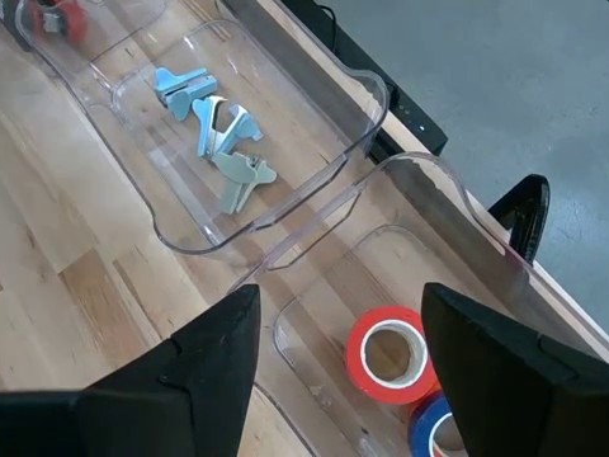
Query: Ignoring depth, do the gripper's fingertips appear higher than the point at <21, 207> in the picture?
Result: No.
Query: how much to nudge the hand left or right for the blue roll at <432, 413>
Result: The lateral shift required before the jaws line up with the blue roll at <432, 413> is 65 mm right.
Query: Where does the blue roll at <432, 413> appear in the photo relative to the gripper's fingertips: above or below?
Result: In the photo, the blue roll at <432, 413> is below the gripper's fingertips.
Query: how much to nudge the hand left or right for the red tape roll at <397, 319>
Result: The lateral shift required before the jaws line up with the red tape roll at <397, 319> is 48 mm right.
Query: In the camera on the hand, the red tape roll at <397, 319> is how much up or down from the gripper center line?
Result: Viewed through the wrist-mounted camera, the red tape roll at <397, 319> is displaced vertically from the gripper's boresight by 94 mm down.
